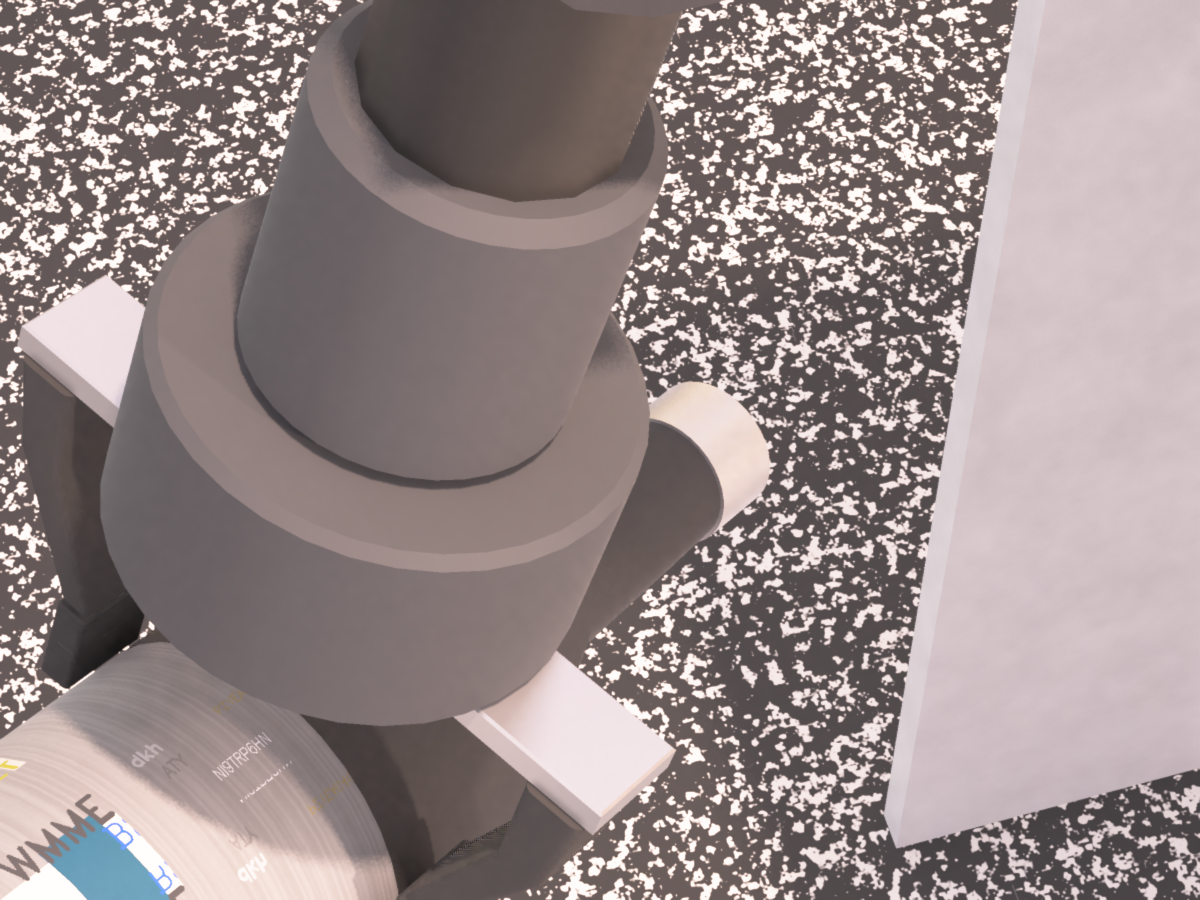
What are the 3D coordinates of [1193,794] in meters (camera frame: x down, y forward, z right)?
(0.180, 1.685, 0.311)

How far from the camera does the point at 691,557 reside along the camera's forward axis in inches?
69.43

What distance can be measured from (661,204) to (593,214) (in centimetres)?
144.6

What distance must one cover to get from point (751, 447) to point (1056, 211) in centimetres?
56.4

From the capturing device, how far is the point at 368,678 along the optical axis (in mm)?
497

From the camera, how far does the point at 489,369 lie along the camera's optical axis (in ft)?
1.533

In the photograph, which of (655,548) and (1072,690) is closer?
(655,548)

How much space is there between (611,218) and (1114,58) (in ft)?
2.369

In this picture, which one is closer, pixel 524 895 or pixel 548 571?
pixel 548 571

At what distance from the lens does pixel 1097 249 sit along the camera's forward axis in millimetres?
1247

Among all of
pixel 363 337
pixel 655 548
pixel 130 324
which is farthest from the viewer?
pixel 655 548

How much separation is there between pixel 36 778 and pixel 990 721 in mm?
1069

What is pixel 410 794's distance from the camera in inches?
22.56

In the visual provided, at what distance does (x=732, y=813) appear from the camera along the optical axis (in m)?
1.679

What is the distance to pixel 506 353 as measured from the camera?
465 mm

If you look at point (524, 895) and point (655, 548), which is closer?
point (655, 548)

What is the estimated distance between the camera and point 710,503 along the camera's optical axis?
2.200 ft

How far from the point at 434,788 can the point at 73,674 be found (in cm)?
7.0

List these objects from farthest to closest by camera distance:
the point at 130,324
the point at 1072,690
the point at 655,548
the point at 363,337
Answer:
the point at 1072,690, the point at 655,548, the point at 130,324, the point at 363,337

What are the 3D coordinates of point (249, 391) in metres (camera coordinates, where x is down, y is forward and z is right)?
(-0.009, 0.490, -0.053)

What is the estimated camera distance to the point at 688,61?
1.953 m

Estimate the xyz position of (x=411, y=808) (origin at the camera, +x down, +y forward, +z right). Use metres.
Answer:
(0.064, 0.573, -0.034)

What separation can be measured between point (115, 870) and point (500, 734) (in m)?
0.071
